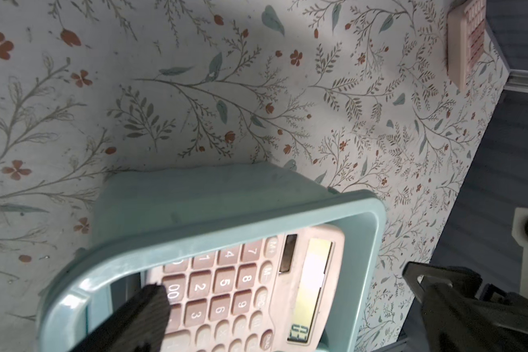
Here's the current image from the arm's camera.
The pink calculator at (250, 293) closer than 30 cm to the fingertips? yes
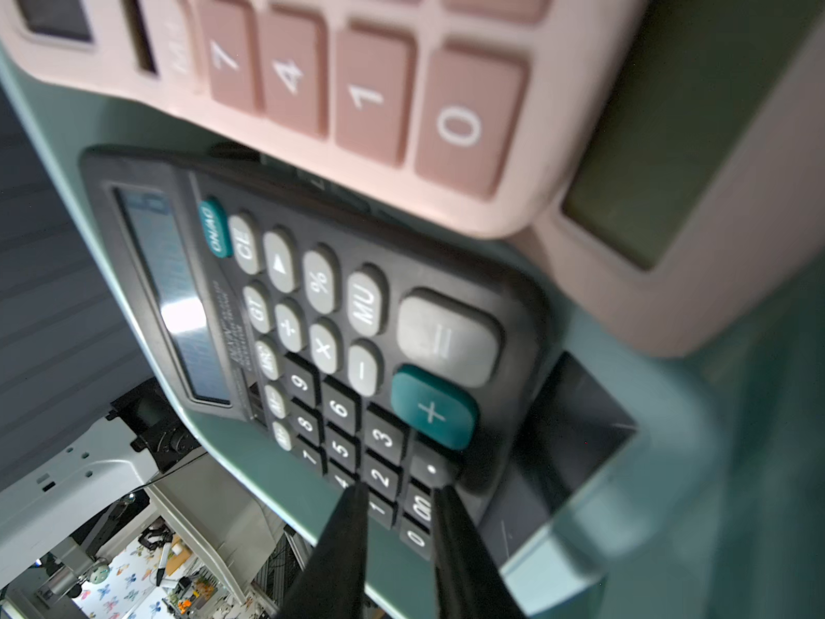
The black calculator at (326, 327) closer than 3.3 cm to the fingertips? no
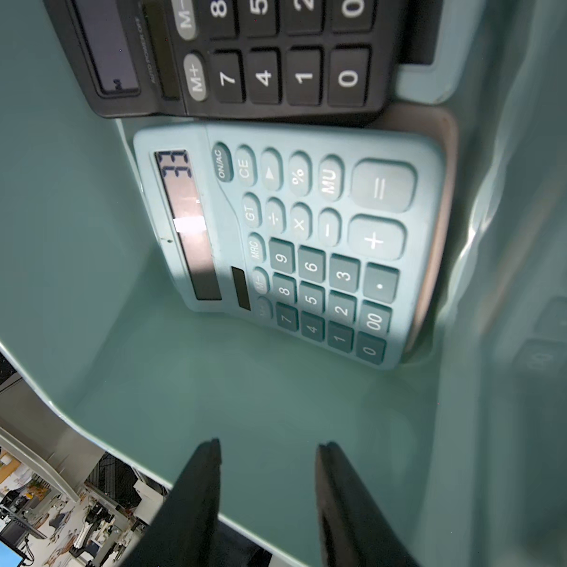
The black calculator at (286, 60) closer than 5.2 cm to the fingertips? no
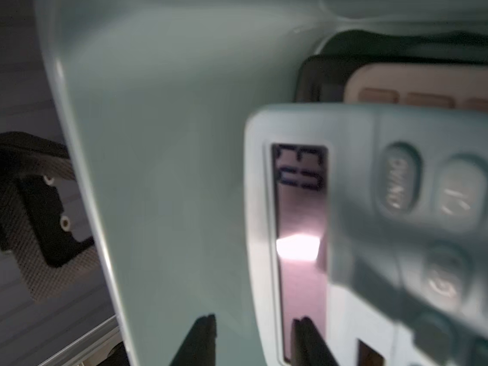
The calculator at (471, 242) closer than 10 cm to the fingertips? yes
